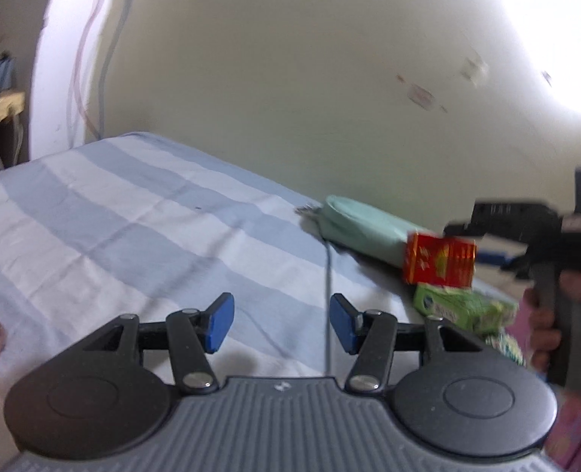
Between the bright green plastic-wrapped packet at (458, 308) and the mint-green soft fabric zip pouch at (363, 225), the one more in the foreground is the bright green plastic-wrapped packet.
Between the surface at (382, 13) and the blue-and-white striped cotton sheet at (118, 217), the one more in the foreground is the blue-and-white striped cotton sheet at (118, 217).
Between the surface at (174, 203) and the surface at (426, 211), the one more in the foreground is the surface at (174, 203).
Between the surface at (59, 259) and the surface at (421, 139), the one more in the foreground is the surface at (59, 259).
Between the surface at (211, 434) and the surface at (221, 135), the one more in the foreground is the surface at (211, 434).
